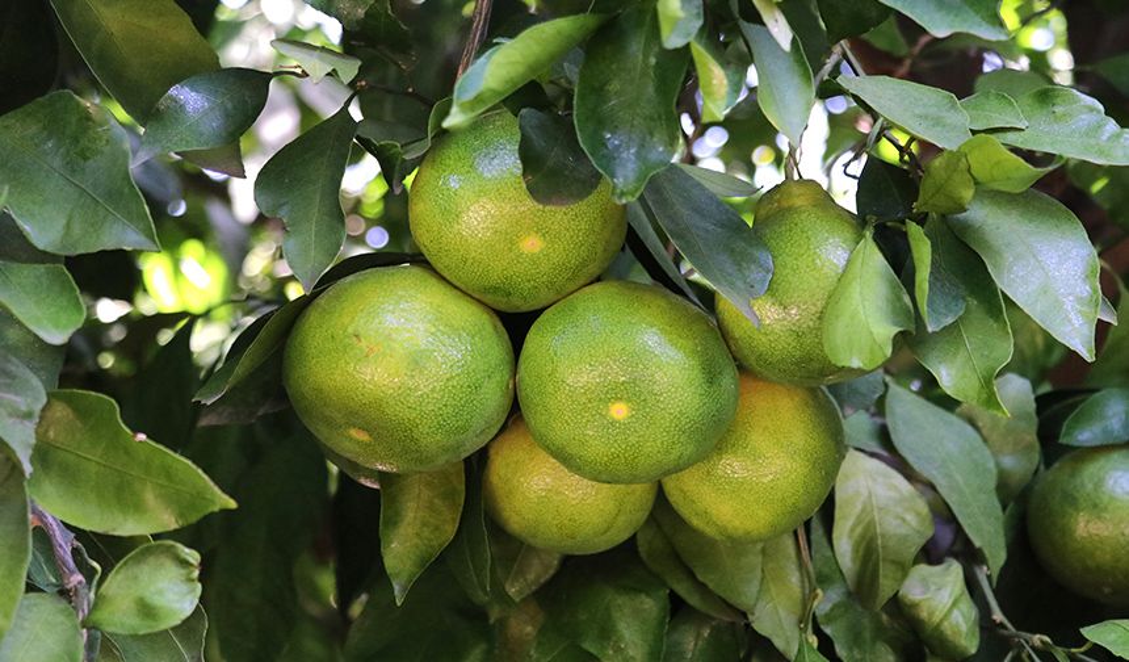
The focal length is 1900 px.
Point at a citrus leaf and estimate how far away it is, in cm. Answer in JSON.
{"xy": [112, 472], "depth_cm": 53.9}
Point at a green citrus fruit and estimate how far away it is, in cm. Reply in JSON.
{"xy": [398, 369], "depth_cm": 58.5}
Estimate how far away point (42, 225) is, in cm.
55.4
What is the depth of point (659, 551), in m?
0.68
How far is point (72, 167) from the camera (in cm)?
56.7
